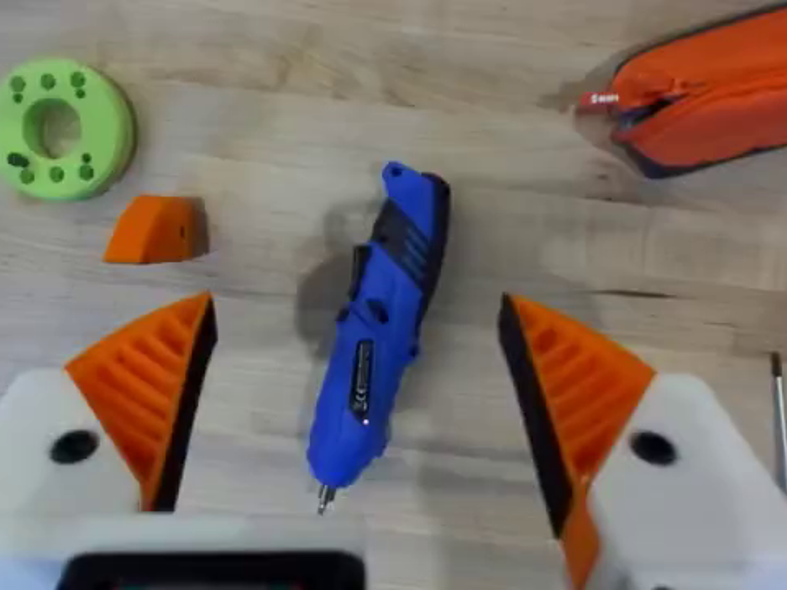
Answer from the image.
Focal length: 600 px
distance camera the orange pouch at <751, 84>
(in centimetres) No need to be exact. 30
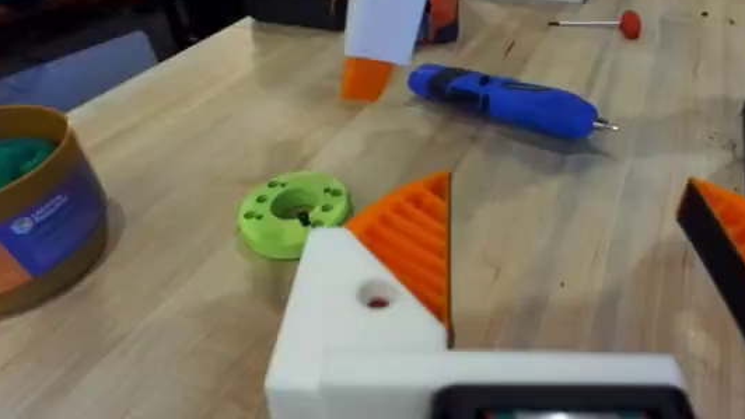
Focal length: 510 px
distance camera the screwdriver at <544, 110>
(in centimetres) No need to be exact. 48
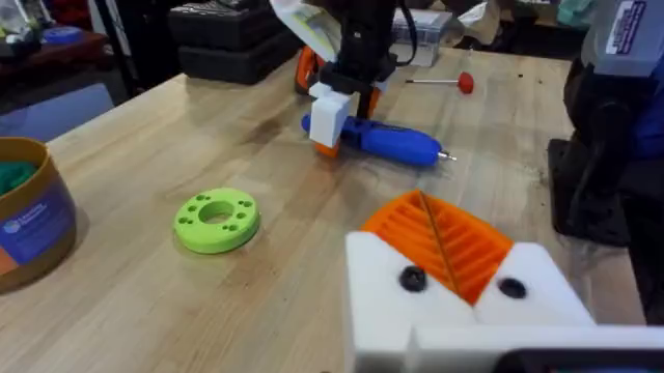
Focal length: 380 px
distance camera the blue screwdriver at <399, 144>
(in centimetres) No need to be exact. 49
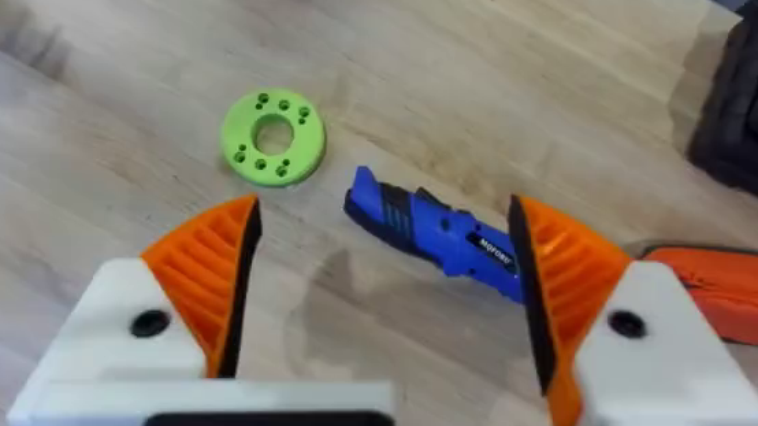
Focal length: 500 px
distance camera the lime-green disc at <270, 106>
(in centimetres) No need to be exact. 44
